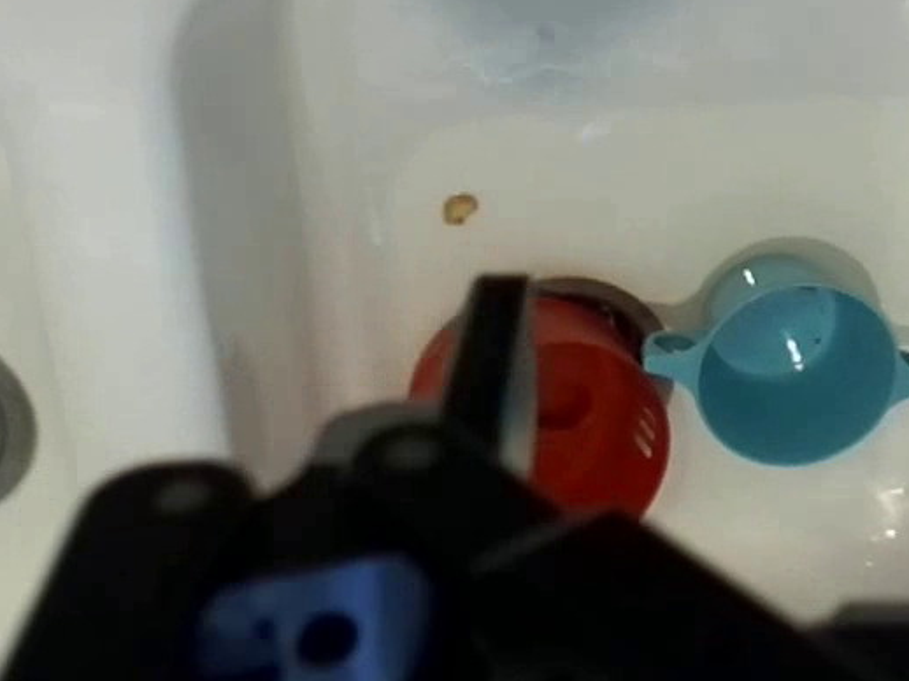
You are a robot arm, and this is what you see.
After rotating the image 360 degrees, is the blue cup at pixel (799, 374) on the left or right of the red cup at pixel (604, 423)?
Right.
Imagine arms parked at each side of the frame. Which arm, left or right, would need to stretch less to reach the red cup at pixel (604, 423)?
Right.
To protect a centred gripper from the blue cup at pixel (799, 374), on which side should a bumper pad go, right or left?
Right.
